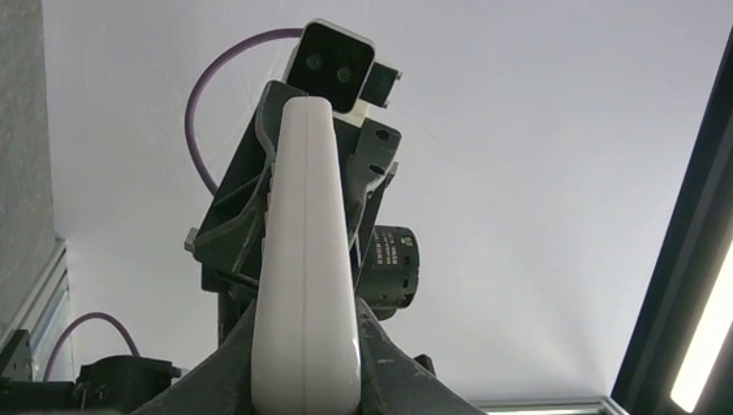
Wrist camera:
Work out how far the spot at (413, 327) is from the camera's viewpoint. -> 89.3 cm
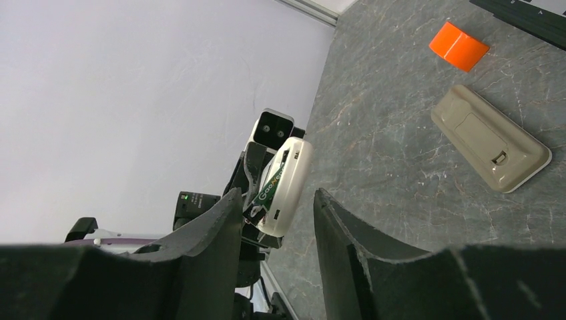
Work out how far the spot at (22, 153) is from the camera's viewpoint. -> 67.4 cm
